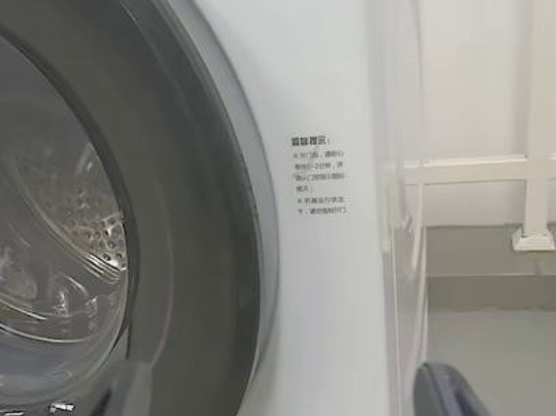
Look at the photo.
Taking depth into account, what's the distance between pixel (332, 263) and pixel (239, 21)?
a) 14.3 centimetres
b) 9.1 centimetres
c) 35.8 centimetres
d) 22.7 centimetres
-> a
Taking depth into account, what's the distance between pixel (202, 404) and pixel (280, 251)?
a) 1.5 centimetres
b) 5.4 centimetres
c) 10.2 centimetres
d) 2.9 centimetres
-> c
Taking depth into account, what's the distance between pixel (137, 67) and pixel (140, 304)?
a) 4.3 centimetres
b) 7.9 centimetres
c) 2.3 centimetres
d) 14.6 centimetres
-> d
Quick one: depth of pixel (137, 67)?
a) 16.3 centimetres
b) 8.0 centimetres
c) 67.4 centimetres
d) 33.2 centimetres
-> d
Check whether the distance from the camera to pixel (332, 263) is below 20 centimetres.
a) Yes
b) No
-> b
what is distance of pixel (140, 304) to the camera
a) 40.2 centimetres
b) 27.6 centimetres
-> a
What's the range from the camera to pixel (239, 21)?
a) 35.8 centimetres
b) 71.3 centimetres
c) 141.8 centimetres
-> a
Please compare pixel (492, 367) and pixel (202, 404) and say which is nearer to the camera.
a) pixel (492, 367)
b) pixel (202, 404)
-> b
